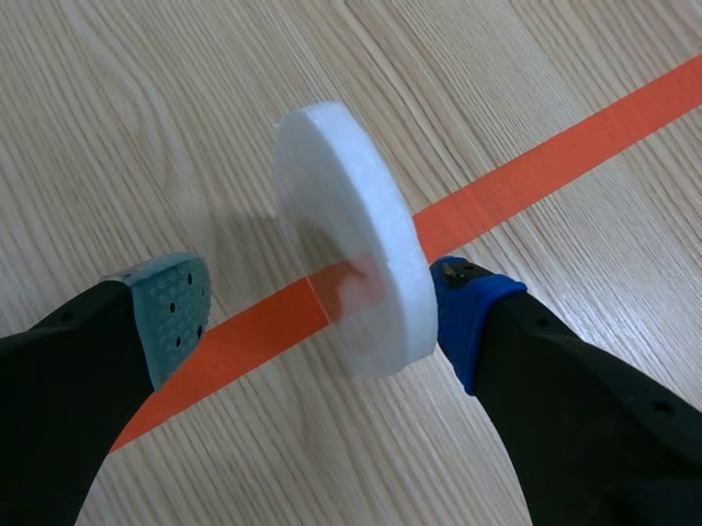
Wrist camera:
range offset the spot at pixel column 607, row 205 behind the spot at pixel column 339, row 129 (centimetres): 9.4
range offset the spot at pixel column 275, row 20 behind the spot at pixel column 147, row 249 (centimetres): 2.6
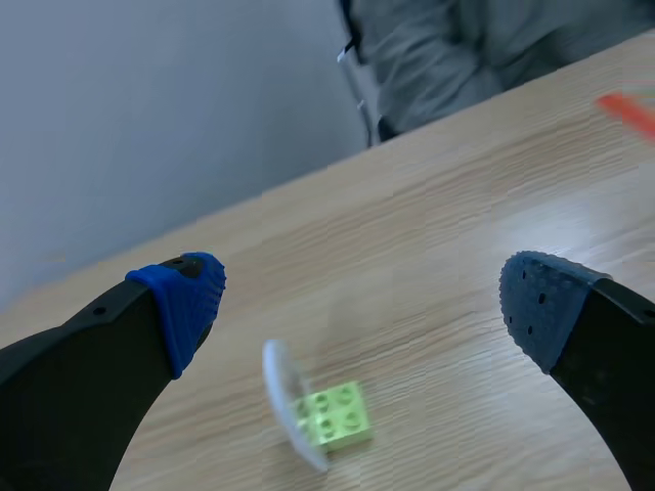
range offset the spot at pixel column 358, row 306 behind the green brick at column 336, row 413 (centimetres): 6.5
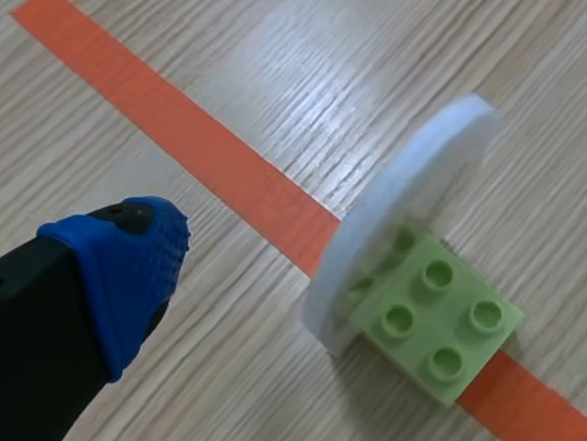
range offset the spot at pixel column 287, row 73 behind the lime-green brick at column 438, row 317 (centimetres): 6.0
